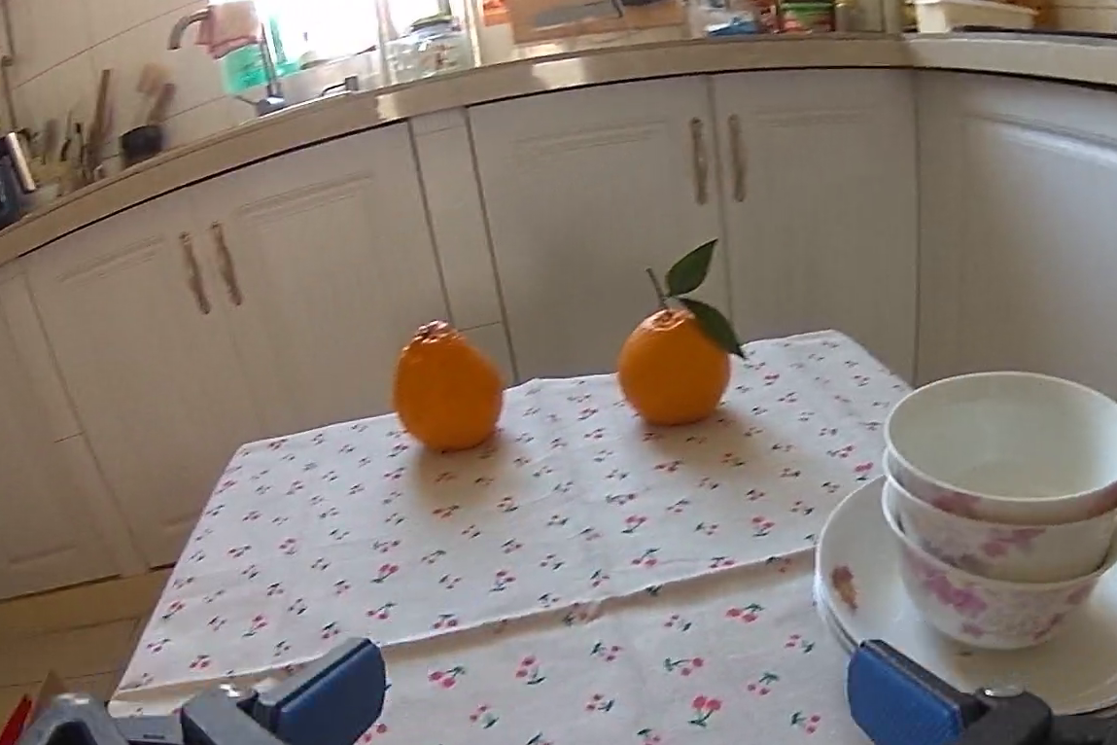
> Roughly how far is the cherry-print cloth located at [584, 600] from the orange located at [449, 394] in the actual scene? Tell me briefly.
About 20.1 cm apart.
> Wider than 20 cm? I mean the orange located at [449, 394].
no
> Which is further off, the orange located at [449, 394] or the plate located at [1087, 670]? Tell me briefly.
That's the orange.
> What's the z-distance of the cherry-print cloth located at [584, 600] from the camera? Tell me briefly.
The camera is 37.4 cm from the cherry-print cloth located at [584, 600].
